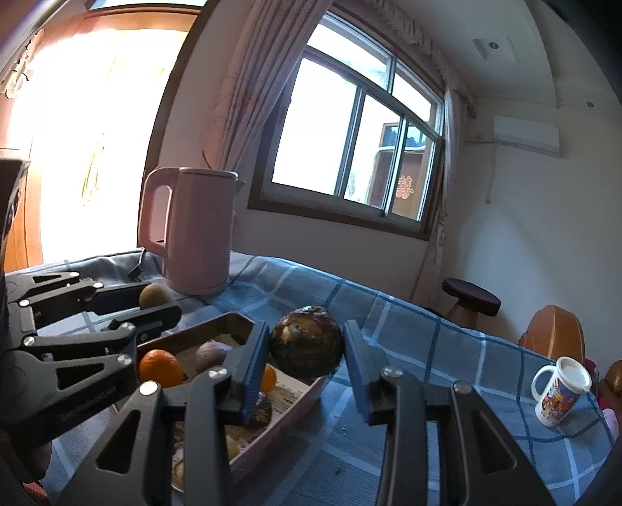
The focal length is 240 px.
The dark brown wrinkled fruit @ (307, 339) — how wide is it in reality?

3.5 centimeters.

What's the spatial distance between the pink kettle @ (195, 250) and the dark stool @ (474, 299)?

201.6 centimeters.

From the camera's point of view, which is nearer: the pink kettle @ (195, 250) or the dark brown wrinkled fruit @ (307, 339)?

The dark brown wrinkled fruit.

